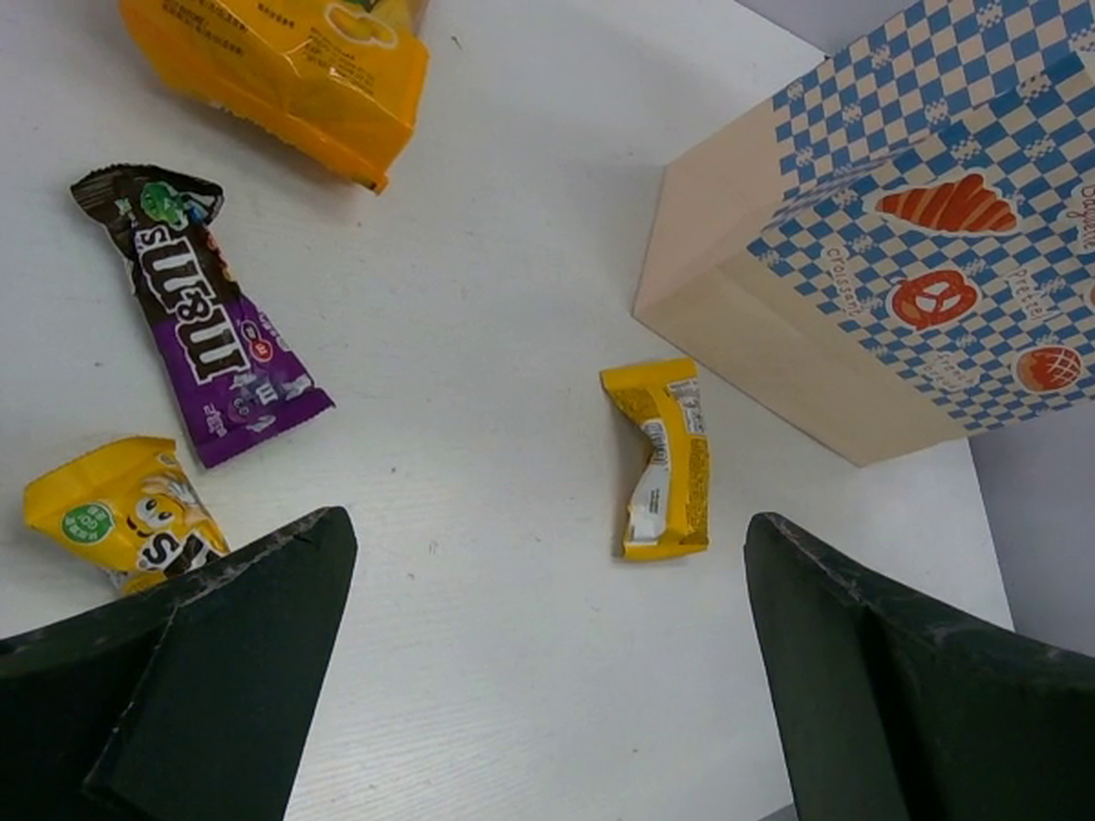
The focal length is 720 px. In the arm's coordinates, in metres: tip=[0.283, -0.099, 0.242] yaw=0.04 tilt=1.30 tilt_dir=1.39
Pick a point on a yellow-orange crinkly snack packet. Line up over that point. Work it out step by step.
Yellow-orange crinkly snack packet: at (655, 394)
Spot straight below the gripper: (255, 618)
Error right in the picture ≈ 0.218 m
Error up in the picture ≈ 0.154 m
Picture right, in the arm's axes = (cos(yaw), sin(yaw)) = (cos(0.04), sin(0.04)) = (0.999, 0.040)
Picture up, in the arm's axes = (-sin(yaw), cos(yaw)) = (-0.040, 0.999)
Move = error right * picture right + error up * picture up = 0.218 * (0.999, 0.040) + 0.154 * (-0.040, 0.999) = (0.212, 0.163) m
Target = tip + move = (0.283, -0.099) + (0.212, 0.163) = (0.495, 0.064) m
Distance to move = sqrt(0.212^2 + 0.163^2) = 0.267 m
Lined up before the move (within 0.02 m)? 0.267 >= 0.02, so no
